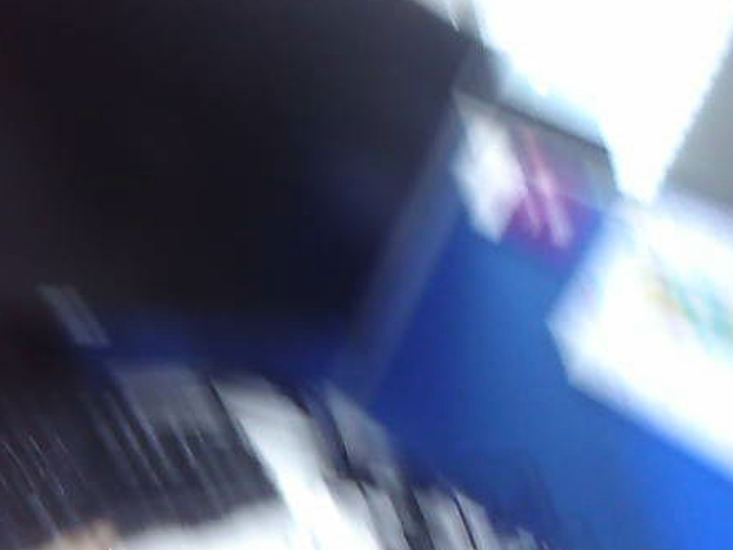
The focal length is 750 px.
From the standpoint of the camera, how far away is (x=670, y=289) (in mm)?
793

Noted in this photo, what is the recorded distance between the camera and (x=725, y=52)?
35.41 inches

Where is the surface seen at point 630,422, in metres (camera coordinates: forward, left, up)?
(0.809, -0.289, -0.162)

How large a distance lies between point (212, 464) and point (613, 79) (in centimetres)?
67.8

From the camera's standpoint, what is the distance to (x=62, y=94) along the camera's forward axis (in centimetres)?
53.1

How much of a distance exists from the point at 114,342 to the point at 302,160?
0.29m

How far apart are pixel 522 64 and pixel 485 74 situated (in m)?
0.18

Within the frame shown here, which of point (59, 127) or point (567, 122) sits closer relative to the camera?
point (59, 127)

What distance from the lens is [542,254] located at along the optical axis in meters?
0.90

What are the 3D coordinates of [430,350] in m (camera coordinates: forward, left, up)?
(0.993, -0.085, -0.100)

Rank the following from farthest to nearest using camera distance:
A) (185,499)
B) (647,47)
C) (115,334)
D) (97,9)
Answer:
(647,47)
(115,334)
(185,499)
(97,9)

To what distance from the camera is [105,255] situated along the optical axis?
0.61 m

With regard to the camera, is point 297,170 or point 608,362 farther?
point 608,362

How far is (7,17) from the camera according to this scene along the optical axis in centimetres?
48.8

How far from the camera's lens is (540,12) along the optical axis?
1.03 metres

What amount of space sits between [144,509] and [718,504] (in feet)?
1.80

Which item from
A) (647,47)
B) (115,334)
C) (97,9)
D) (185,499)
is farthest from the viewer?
(647,47)

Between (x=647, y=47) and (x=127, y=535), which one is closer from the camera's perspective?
(x=127, y=535)

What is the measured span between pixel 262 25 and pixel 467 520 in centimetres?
53.4

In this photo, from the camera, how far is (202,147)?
61.9cm

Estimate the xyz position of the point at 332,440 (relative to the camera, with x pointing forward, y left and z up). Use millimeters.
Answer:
(838, 37, -182)

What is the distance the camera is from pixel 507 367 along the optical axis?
3.009ft

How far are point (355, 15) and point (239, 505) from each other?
42.7cm
